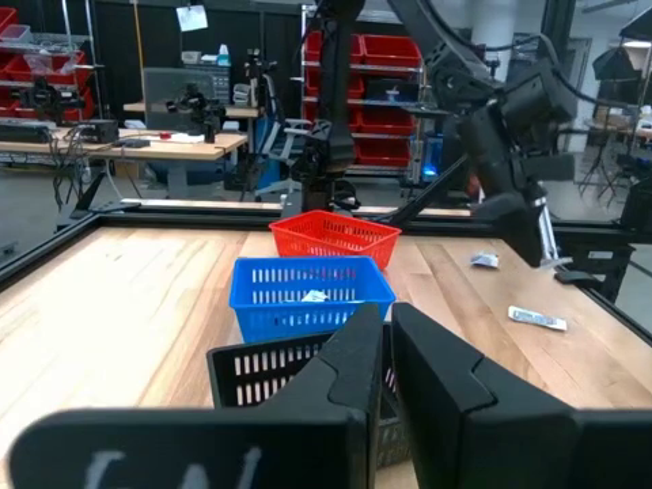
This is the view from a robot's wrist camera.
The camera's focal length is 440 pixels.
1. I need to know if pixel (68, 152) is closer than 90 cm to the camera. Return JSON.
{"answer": false}
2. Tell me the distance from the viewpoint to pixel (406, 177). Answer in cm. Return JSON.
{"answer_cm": 502.8}
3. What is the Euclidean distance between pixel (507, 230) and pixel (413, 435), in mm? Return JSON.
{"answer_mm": 503}
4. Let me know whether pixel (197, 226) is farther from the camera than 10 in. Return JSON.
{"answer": true}
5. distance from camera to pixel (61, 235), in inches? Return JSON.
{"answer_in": 26.6}
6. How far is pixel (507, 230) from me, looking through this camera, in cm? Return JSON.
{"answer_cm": 53.9}
